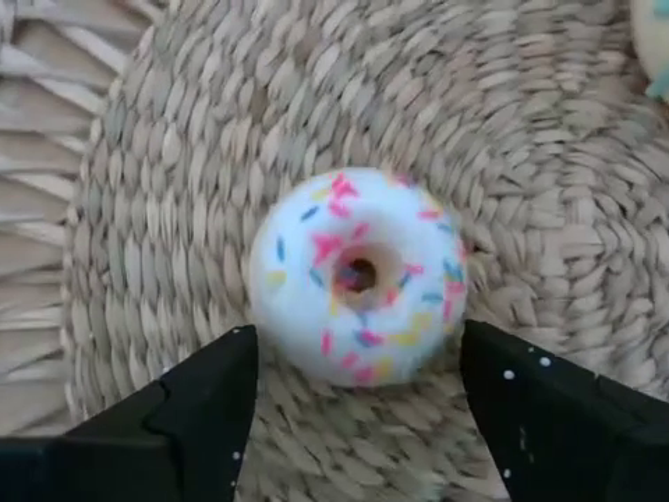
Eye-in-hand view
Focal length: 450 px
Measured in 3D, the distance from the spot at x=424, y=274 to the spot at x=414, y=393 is 0.031 meters.
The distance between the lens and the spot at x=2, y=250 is 0.108 meters.
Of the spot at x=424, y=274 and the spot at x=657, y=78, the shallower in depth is the spot at x=424, y=274.
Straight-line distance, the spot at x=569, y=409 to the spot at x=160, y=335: 0.084 meters.
